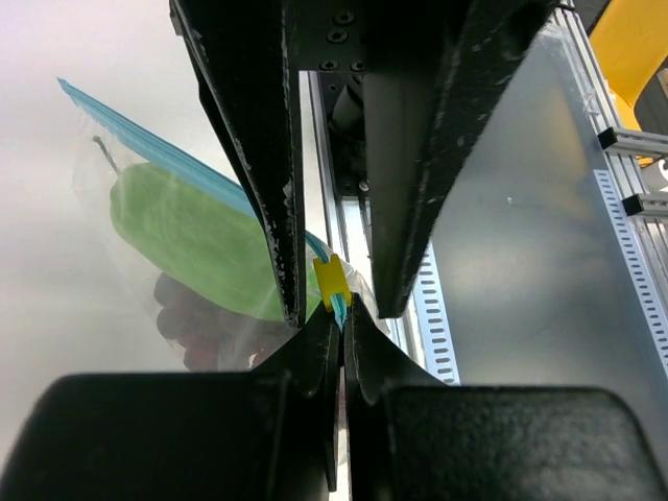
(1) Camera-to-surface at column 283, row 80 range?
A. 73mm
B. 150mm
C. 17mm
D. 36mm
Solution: A. 73mm
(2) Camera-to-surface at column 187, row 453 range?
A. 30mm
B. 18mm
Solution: A. 30mm
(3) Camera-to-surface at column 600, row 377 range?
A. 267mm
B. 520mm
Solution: B. 520mm
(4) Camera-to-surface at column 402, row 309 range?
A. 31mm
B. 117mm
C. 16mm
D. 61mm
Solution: B. 117mm
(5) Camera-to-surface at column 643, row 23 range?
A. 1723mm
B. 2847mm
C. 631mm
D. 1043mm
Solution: D. 1043mm
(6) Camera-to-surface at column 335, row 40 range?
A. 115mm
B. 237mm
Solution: A. 115mm
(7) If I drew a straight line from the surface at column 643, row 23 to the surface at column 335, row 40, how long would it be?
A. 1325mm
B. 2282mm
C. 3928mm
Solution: A. 1325mm
